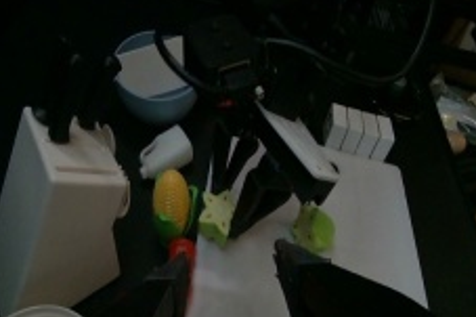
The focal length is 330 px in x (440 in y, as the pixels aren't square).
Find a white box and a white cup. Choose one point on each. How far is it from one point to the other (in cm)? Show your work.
White box: at (370, 135), depth ≈ 48.1 cm
White cup: at (170, 148), depth ≈ 41.9 cm
Difference across the image ≈ 28.2 cm
Depth difference = 48.1 - 41.9 = 6.2 cm
Straight-line distance = √(difference across the image² + depth difference²) = √(28.2² + 6.2²) = 28.9 cm
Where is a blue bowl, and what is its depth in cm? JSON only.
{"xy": [166, 108], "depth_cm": 42.8}
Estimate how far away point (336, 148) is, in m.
0.501
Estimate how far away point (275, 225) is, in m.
0.420
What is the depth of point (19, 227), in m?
0.262
